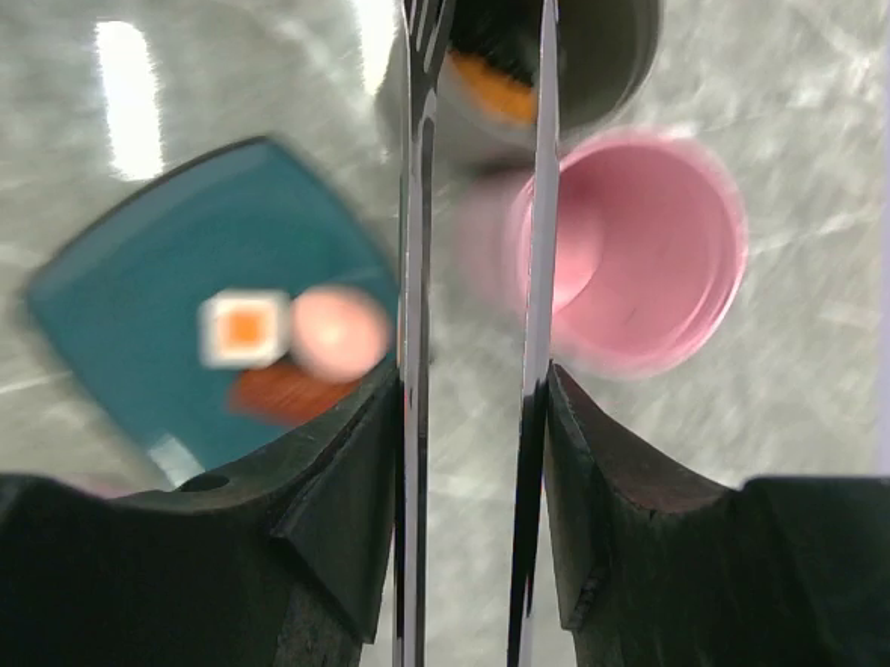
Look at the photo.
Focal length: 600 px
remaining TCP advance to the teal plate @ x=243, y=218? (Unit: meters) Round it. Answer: around 0.17 m
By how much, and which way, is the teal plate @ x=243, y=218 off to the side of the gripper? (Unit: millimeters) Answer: 141 mm to the left
